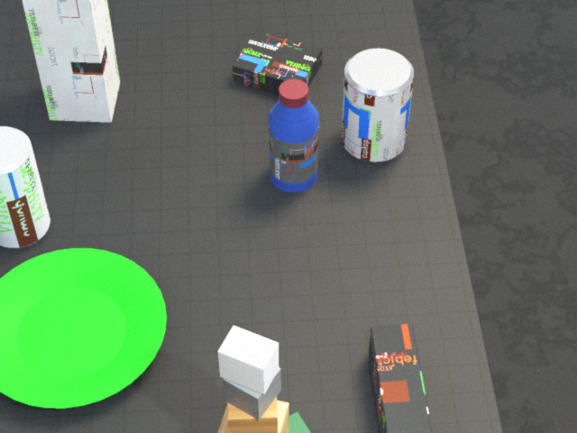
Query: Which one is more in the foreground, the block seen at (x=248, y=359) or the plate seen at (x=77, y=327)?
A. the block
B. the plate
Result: A. the block
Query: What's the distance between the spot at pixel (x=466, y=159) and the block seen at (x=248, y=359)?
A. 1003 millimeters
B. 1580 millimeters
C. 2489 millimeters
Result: B. 1580 millimeters
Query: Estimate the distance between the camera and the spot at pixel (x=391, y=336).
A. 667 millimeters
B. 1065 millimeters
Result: B. 1065 millimeters
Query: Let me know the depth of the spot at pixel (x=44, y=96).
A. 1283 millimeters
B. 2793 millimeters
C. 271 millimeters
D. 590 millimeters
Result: A. 1283 millimeters
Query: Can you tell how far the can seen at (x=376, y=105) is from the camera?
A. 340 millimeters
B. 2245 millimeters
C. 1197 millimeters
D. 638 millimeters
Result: C. 1197 millimeters
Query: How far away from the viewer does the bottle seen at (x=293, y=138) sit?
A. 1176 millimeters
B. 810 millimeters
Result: A. 1176 millimeters
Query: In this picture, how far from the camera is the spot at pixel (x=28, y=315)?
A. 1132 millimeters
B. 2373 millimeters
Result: A. 1132 millimeters
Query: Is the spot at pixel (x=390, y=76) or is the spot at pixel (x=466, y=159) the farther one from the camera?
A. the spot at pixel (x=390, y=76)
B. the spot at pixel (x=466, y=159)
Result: B. the spot at pixel (x=466, y=159)
